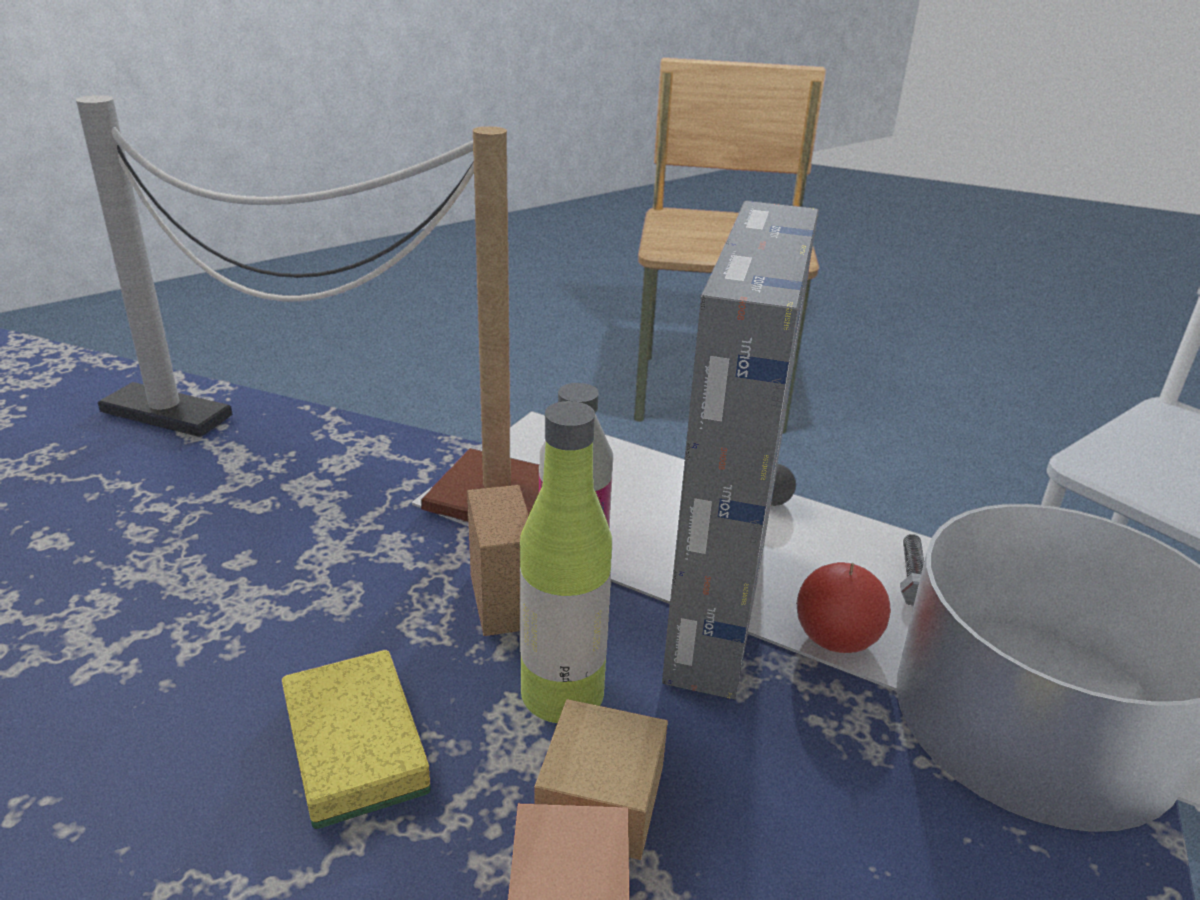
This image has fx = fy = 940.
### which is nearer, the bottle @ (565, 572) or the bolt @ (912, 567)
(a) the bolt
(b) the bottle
(b)

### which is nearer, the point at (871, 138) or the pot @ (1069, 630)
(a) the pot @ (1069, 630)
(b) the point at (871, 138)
(a)

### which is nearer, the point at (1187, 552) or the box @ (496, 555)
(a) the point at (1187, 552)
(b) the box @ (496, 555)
(b)

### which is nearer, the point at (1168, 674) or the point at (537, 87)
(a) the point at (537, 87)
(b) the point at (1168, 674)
(b)

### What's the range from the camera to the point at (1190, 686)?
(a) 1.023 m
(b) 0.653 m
(b)

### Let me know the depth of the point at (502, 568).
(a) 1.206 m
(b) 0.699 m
(b)

